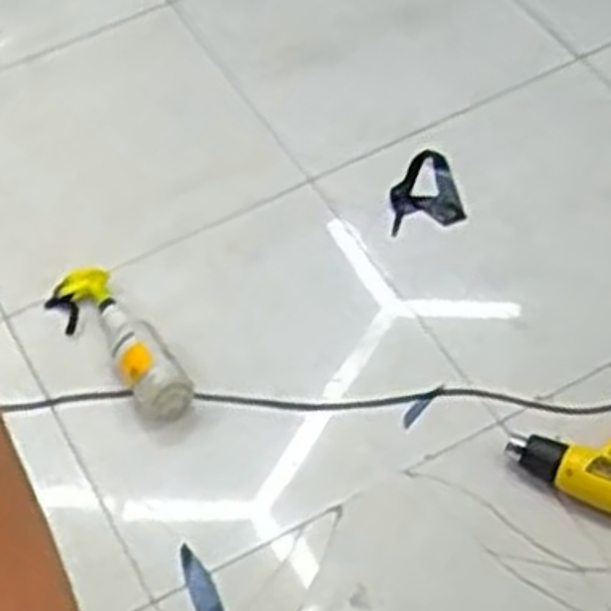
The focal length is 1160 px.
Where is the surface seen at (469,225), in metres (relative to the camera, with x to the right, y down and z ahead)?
(0.294, -0.144, 2.116)

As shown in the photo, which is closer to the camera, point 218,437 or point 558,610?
point 558,610

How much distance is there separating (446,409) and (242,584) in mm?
432

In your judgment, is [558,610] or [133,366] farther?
[133,366]

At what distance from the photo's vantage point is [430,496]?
1788 mm

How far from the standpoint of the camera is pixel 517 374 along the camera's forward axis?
193.0cm

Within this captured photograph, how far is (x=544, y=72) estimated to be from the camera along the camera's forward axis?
2354mm

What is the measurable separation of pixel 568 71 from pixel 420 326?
0.719 meters

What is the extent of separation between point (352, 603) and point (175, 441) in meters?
0.411

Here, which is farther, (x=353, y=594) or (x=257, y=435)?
(x=257, y=435)

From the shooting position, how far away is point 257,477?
1.830 meters

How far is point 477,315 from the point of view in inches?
78.33

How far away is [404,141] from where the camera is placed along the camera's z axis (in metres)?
2.286

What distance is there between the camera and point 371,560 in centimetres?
174.1

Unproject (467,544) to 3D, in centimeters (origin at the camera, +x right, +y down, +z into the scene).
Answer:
(24.4, 36.0, 174.5)

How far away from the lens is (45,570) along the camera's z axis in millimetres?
292

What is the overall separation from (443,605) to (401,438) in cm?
28.4

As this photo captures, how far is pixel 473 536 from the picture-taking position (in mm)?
1749

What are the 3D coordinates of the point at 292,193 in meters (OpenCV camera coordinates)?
(-0.026, -0.222, 2.325)

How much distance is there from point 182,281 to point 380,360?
398mm

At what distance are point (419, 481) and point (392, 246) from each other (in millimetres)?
589
